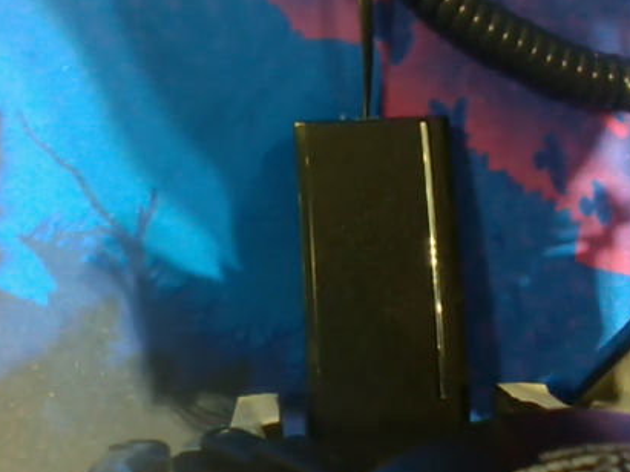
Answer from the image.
Prompt: How much is the distance from the handset @ (374, 275) to point (63, 46) (m)?
Response: About 0.116 metres.

Prompt: Looking at this photo, what's the depth of the handset @ (374, 275) (m)?
Response: It's 0.197 metres away.

Prompt: Could you check if point (365, 328) is closer to the camera than 0.083 metres?
Response: no

